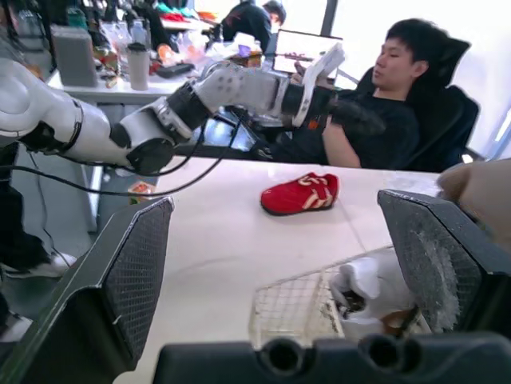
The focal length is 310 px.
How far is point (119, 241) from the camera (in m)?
0.067
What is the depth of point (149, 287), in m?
0.080
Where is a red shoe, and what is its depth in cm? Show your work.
Pixel: (313, 192)
Edge pixels: (260, 199), (337, 188)
Size in the image = √((337 − 260)² + (199 − 188)²) = 78 px
Physical size ≈ 15.6 cm
Distance = focal length × physical size / size in the image = 310 × 15.6 / 78 = 62.0 cm
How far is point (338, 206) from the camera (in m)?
0.658
